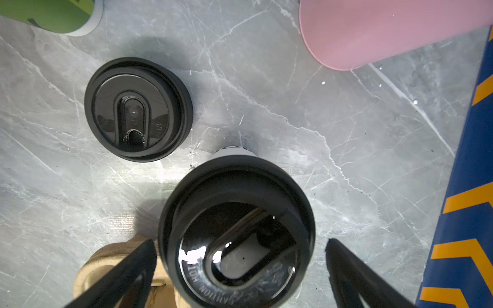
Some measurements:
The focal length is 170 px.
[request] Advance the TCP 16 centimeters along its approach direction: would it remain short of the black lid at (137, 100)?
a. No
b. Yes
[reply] a
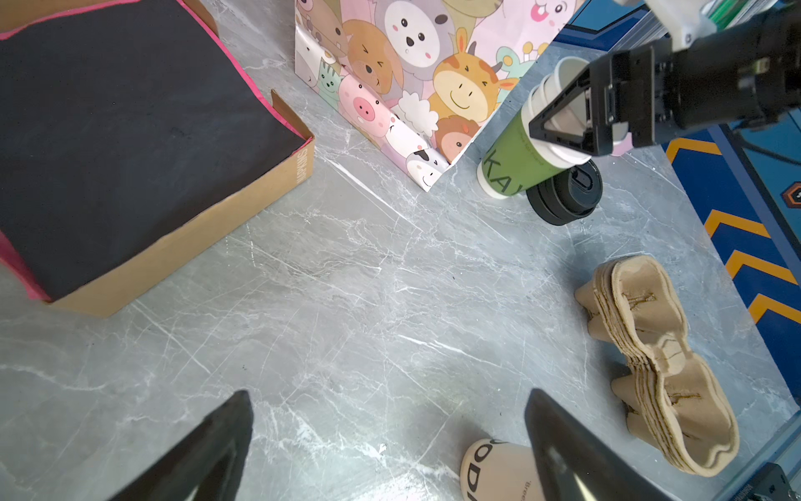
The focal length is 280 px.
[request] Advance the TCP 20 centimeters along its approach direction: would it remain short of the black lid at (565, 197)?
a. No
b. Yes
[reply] b
